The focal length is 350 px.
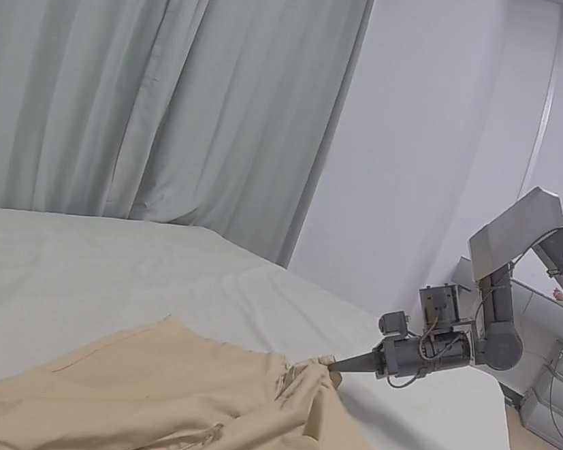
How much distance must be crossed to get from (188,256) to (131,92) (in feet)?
2.220

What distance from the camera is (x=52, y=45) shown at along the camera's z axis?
94.0 cm

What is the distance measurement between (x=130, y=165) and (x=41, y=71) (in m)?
0.481

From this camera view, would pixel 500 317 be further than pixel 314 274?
No

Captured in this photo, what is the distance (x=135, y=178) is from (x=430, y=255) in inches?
74.02

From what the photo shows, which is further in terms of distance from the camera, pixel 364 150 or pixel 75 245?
pixel 364 150

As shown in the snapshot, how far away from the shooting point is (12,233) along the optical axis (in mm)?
727

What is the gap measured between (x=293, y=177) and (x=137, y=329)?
5.721 ft

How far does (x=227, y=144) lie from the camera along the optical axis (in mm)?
1668

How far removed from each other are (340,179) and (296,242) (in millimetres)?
498

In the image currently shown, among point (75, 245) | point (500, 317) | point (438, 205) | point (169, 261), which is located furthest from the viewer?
point (438, 205)

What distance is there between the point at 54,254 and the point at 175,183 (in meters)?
0.855

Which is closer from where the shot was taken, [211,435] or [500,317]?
[211,435]

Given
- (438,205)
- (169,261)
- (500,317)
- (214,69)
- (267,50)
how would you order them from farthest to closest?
(438,205) → (267,50) → (214,69) → (169,261) → (500,317)

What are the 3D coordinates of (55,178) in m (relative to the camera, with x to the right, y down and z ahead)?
(-0.782, -0.198, 1.102)

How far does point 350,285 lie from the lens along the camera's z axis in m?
2.338

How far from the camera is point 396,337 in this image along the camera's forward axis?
1.654 feet

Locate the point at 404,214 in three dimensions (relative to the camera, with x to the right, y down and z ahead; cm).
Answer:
(77.9, -8.0, 228.8)

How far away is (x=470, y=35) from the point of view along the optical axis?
2180 mm

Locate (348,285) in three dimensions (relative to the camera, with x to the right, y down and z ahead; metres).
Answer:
(0.446, 0.387, 2.342)

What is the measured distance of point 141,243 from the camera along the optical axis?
106.1 cm

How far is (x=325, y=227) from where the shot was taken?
7.780 feet

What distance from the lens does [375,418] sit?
524mm
